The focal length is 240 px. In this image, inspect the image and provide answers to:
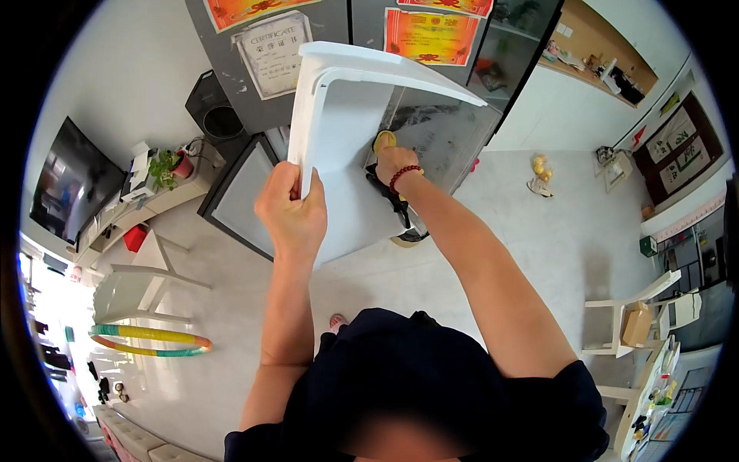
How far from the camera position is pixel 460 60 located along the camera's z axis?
0.609 metres

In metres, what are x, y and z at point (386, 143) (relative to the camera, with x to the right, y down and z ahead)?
(0.013, -0.195, 0.496)

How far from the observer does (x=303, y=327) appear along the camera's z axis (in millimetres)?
281

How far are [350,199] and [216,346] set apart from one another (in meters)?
1.592

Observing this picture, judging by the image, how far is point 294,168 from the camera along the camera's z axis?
0.209 metres

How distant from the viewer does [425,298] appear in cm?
135.9

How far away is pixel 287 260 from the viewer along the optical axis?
0.243m

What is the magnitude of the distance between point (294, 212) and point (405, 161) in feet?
0.913

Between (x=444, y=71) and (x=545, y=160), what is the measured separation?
165.5cm

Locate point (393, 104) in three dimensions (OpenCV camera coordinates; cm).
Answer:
(2.9, -28.0, 46.8)

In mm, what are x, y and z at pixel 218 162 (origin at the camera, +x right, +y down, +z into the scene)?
(-1183, -511, 1392)

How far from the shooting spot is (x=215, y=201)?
664mm

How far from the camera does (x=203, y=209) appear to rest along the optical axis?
643mm

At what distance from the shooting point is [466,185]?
1678 millimetres

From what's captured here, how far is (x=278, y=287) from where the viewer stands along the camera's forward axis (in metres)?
0.257
